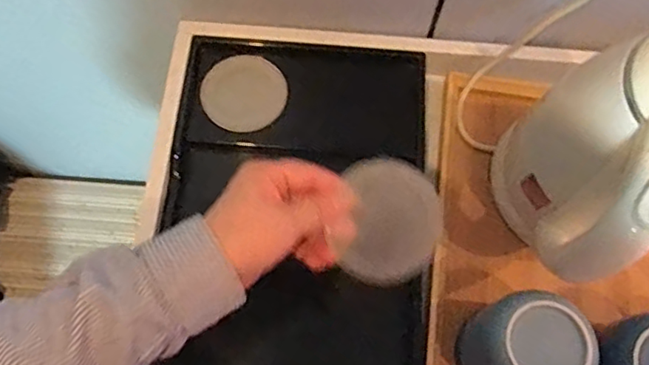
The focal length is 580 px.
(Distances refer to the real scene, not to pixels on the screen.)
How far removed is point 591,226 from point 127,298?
0.930ft

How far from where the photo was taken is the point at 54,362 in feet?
1.035

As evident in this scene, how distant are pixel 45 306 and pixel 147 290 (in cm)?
6.4

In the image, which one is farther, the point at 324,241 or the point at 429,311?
the point at 429,311

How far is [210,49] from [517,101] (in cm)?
30.0

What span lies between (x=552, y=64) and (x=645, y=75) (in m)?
0.179

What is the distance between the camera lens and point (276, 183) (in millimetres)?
367

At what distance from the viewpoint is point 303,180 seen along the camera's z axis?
375 mm

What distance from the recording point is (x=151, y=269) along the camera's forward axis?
33.4 cm

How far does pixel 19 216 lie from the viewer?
0.890 meters

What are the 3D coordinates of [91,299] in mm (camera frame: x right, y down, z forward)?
(-132, 66, 327)

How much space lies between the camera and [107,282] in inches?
13.22

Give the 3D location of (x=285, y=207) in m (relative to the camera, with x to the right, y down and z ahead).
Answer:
(-0.024, 0.016, 0.358)

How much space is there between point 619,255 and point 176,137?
1.170 feet

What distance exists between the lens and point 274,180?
367 mm

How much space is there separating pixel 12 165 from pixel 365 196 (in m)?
0.707

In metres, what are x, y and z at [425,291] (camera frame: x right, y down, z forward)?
(0.084, 0.090, 0.479)

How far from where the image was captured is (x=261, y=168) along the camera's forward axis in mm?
370

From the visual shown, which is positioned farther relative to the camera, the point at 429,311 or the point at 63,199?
the point at 63,199

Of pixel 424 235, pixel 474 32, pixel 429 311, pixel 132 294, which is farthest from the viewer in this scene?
pixel 474 32

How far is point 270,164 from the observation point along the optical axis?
373mm

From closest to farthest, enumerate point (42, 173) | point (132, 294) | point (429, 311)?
point (132, 294) → point (429, 311) → point (42, 173)

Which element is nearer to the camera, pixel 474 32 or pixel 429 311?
pixel 429 311
